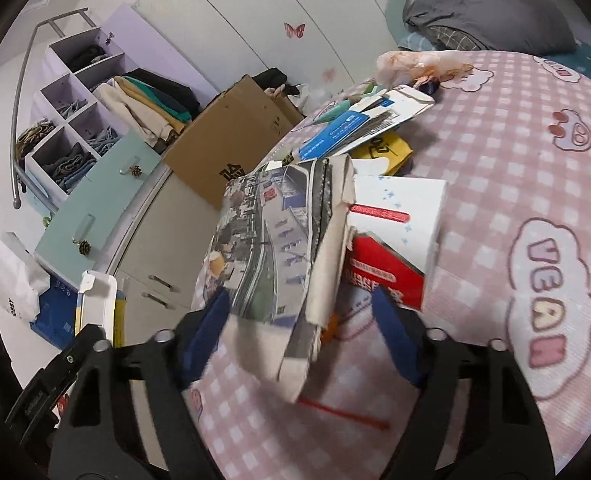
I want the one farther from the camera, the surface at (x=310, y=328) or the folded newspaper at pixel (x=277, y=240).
I think the folded newspaper at pixel (x=277, y=240).
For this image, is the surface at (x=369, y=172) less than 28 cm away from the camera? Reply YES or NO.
YES
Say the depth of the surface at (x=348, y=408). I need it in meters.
0.099 m or so.
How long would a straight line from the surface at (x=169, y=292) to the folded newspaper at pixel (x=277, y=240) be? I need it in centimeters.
Roughly 77.3 cm in a straight line.
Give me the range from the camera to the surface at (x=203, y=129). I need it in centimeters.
Close to 75.0 cm.
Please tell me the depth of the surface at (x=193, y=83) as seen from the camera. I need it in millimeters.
It's 1114 mm away.
